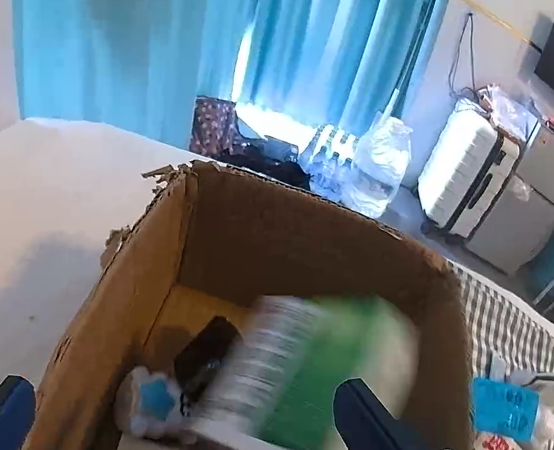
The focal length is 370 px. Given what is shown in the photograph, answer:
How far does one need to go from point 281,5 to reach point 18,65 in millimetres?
1687

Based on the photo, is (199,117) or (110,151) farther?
(199,117)

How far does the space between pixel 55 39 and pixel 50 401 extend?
72.1 centimetres

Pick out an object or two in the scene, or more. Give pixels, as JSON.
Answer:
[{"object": "cardboard box", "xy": [132, 309]}]

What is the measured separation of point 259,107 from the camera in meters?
2.187

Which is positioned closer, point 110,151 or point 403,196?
point 110,151

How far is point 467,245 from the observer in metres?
1.827

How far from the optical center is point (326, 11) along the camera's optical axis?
70.47 inches

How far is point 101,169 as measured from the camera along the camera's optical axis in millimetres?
457

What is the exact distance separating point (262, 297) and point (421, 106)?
1922 millimetres

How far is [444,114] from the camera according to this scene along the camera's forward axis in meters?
1.870

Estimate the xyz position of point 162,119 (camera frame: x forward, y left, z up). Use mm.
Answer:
(1162, 368, 366)

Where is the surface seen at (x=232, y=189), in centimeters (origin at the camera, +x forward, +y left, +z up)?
(27.2, 3.3, 2.7)

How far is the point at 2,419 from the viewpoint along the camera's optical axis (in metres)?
0.059

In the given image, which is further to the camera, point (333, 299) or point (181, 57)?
point (181, 57)

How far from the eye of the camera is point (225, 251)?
12.28 inches

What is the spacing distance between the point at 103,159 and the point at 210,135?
3.659 ft

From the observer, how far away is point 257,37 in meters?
1.936
